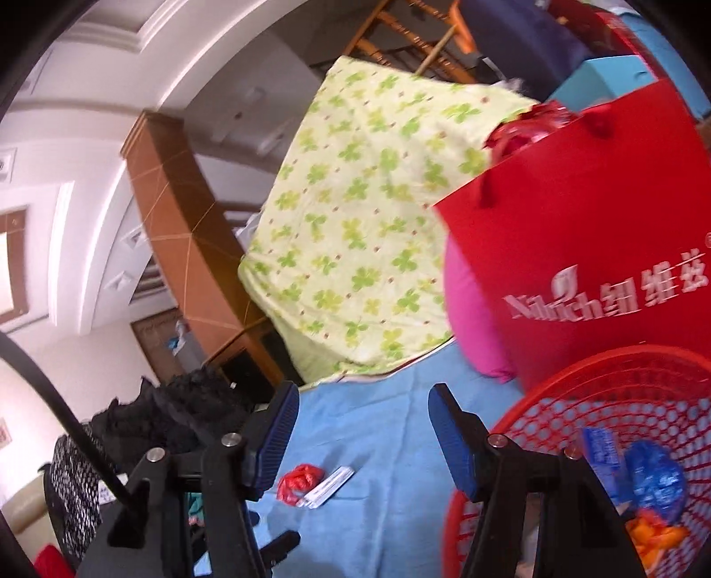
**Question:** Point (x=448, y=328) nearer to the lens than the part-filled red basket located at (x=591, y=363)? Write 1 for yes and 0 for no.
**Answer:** 0

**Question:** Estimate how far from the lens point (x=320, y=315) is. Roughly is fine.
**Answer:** around 48 inches

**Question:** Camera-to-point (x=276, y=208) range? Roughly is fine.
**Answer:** around 50 inches

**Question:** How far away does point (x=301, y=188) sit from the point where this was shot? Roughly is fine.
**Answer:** around 47 inches

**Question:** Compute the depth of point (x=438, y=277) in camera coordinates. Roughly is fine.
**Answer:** around 40 inches

